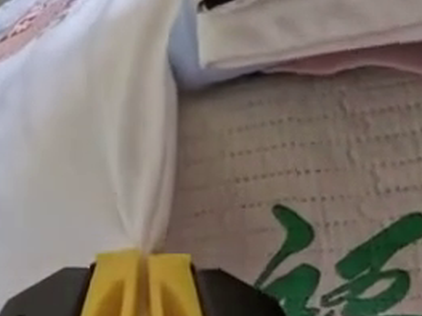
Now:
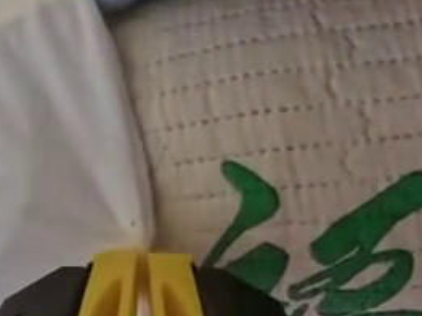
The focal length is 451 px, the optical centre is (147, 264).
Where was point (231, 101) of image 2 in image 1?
[282, 162]
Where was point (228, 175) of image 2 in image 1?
[278, 215]
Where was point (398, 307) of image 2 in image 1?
[400, 312]
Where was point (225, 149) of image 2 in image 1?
[277, 197]
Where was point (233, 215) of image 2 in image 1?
[280, 245]
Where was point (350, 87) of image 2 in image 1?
[364, 154]
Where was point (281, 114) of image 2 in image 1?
[316, 174]
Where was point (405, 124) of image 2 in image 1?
[402, 180]
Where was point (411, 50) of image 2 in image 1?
[408, 128]
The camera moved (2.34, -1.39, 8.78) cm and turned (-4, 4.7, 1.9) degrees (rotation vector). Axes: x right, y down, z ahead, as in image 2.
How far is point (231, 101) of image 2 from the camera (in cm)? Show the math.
In image 1: (282, 162)
Lens distortion: too large to triangulate
Depth: about 20.3 cm
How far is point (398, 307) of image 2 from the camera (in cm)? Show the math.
In image 1: (400, 312)
Lens distortion: too large to triangulate
Depth: about 21.5 cm
